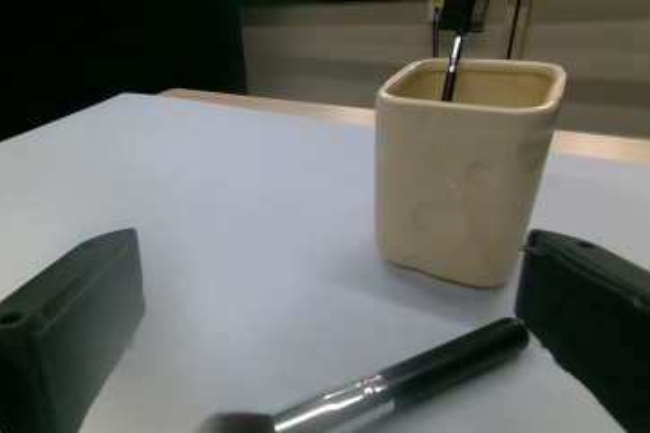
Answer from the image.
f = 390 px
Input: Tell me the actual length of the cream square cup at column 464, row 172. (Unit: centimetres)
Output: Best guess, 12.8 cm.
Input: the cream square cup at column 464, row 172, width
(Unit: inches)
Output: About 3.1 in.
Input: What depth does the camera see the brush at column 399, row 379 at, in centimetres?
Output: I'd estimate 17.1 cm.
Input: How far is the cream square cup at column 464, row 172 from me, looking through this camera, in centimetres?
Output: About 18.5 cm from the camera.
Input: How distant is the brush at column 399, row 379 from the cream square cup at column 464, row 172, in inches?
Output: Estimated: 3.9 in.
